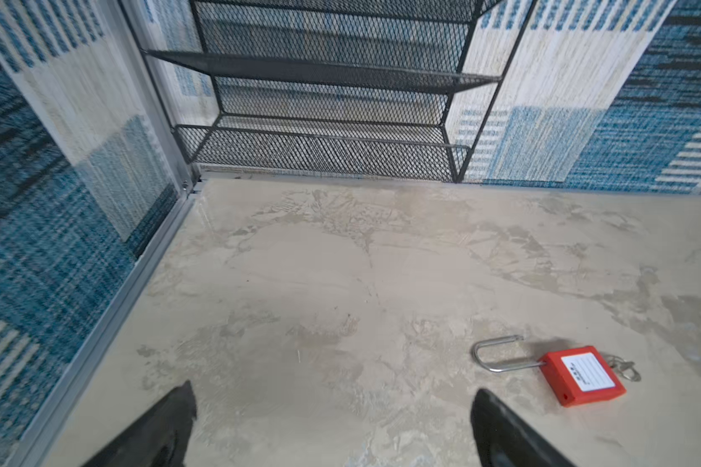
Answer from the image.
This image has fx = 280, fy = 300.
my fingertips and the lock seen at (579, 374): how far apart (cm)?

26.1

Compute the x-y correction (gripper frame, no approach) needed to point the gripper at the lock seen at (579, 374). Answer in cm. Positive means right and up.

[21.2, -11.3]

